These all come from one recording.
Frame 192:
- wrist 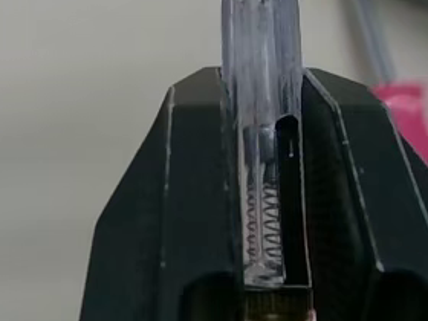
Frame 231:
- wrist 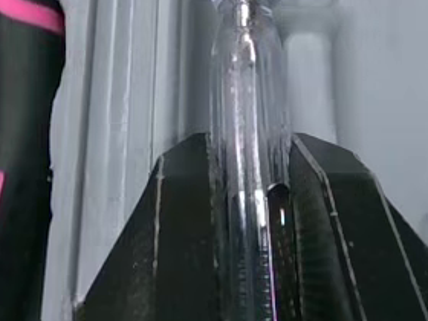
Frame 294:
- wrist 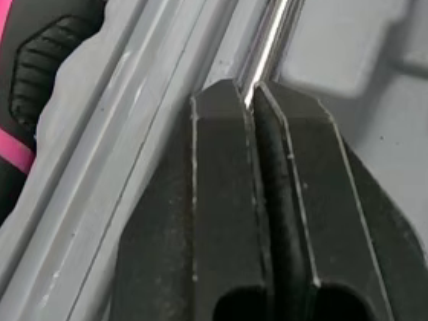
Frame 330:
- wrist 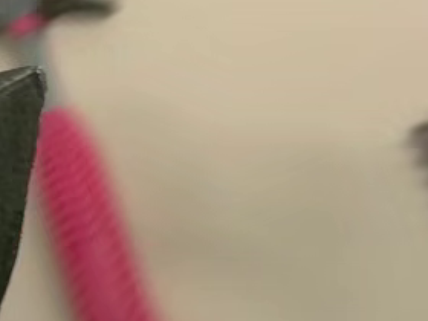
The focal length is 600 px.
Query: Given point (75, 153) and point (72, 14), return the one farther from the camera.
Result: Point (72, 14).
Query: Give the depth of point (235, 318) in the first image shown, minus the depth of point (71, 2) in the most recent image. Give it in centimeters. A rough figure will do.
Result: -17 cm.
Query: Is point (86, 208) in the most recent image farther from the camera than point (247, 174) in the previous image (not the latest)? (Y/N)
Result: Y.
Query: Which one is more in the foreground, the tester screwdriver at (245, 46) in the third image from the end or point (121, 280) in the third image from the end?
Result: Point (121, 280) in the third image from the end.
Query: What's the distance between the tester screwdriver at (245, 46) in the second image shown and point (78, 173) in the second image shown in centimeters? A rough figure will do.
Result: 3 cm.
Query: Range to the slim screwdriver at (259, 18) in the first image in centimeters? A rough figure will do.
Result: 9 cm.
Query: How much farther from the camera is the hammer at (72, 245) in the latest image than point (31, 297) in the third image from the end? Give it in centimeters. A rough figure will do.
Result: 7 cm.
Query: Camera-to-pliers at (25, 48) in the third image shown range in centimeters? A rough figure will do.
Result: 11 cm.
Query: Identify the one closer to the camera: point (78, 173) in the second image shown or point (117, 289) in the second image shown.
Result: Point (117, 289) in the second image shown.
